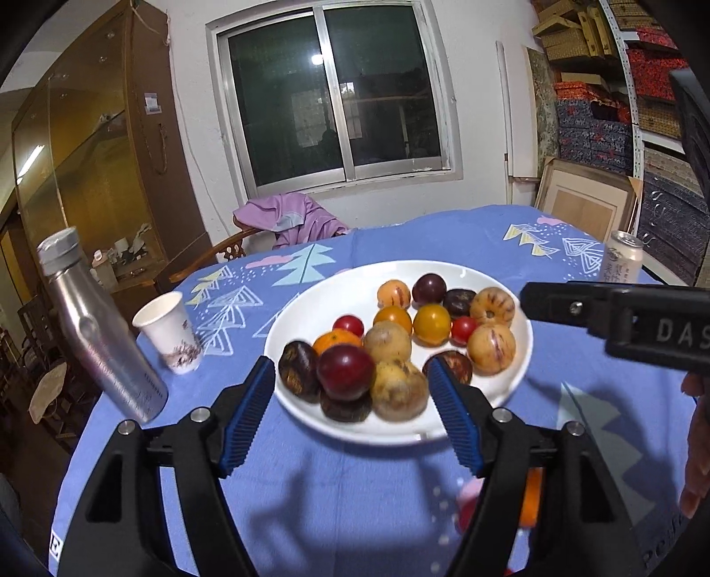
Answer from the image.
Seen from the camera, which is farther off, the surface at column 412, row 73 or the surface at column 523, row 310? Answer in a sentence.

Depth comparison of the surface at column 412, row 73 and the surface at column 523, row 310: the farther is the surface at column 412, row 73.

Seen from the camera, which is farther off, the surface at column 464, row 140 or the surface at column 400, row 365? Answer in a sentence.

Depth comparison of the surface at column 464, row 140 and the surface at column 400, row 365: the farther is the surface at column 464, row 140.

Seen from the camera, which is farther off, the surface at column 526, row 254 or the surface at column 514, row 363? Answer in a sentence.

Depth comparison of the surface at column 526, row 254 and the surface at column 514, row 363: the farther is the surface at column 526, row 254.

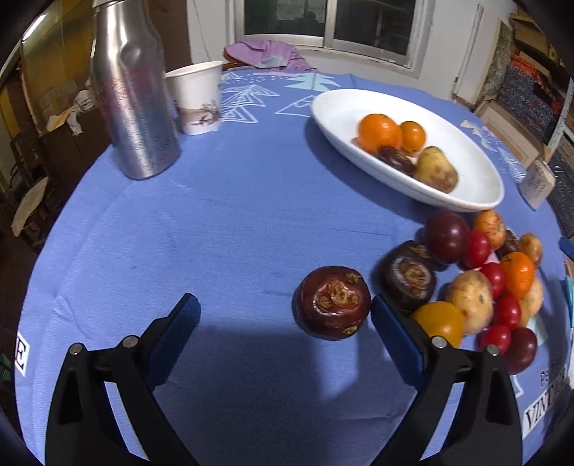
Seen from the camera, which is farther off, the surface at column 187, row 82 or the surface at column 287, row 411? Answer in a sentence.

Depth comparison of the surface at column 187, row 82 and the surface at column 287, row 411: the farther is the surface at column 187, row 82.

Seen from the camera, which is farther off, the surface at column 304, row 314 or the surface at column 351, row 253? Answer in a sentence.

Depth comparison of the surface at column 304, row 314 and the surface at column 351, row 253: the farther is the surface at column 351, row 253.

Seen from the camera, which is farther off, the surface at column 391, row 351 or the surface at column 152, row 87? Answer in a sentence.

Depth comparison of the surface at column 391, row 351 and the surface at column 152, row 87: the farther is the surface at column 152, row 87.

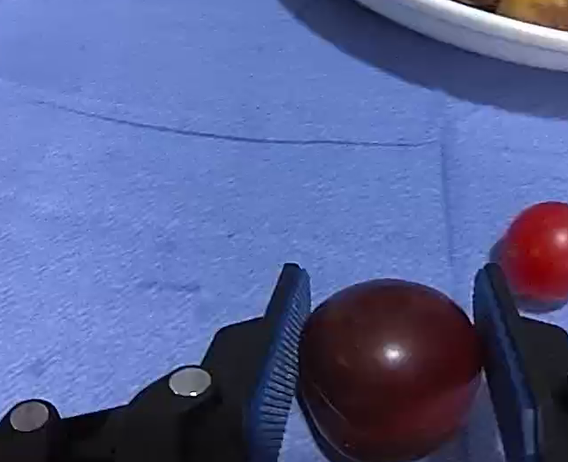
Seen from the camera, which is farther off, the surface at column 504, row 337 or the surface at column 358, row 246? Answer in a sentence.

Depth comparison of the surface at column 504, row 337 and the surface at column 358, row 246: the farther is the surface at column 358, row 246.

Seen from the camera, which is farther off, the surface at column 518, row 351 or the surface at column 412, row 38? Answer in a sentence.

Depth comparison of the surface at column 518, row 351 and the surface at column 412, row 38: the farther is the surface at column 412, row 38.

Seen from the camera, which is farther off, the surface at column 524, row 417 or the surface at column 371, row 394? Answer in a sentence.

Depth comparison of the surface at column 524, row 417 and the surface at column 371, row 394: the farther is the surface at column 371, row 394.

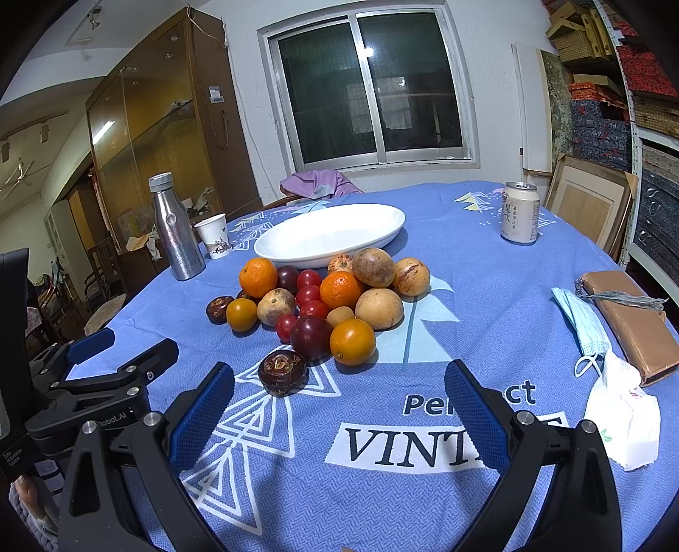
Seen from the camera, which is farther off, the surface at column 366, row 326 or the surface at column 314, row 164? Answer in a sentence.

Depth comparison of the surface at column 366, row 326 and the surface at column 314, row 164: the farther is the surface at column 314, row 164.

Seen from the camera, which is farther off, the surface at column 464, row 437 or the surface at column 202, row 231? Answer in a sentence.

Depth comparison of the surface at column 464, row 437 and the surface at column 202, row 231: the farther is the surface at column 202, row 231.

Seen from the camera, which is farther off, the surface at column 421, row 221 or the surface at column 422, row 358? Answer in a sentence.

Depth comparison of the surface at column 421, row 221 and the surface at column 422, row 358: the farther is the surface at column 421, row 221.

